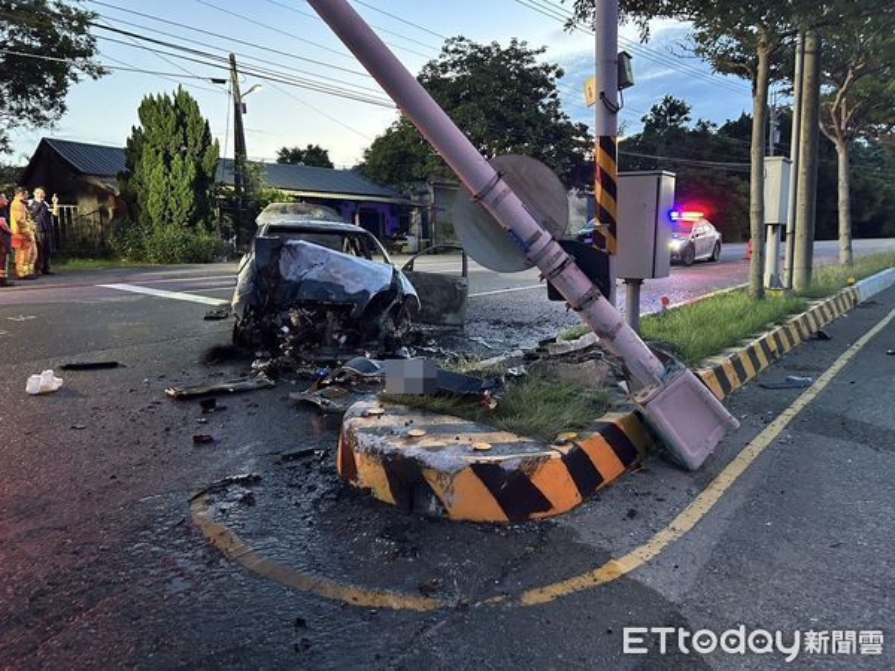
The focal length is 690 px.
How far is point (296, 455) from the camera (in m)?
4.434
